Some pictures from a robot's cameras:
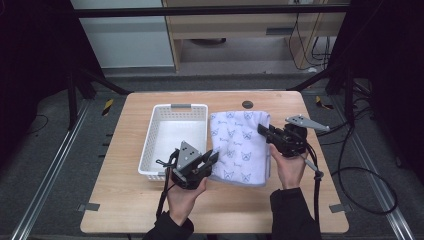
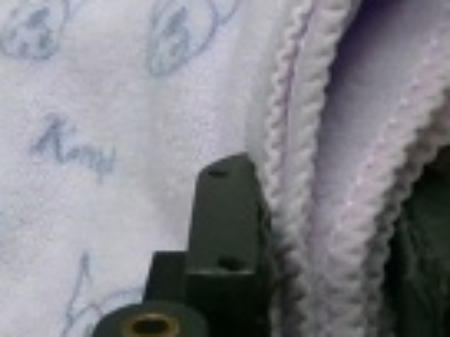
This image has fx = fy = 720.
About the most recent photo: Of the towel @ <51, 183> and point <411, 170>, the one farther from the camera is the towel @ <51, 183>.
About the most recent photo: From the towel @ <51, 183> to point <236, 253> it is 85 mm.
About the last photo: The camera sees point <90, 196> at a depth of 148 mm.
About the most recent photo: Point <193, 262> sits 77 mm from the camera.
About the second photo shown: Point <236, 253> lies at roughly 78 mm from the camera.
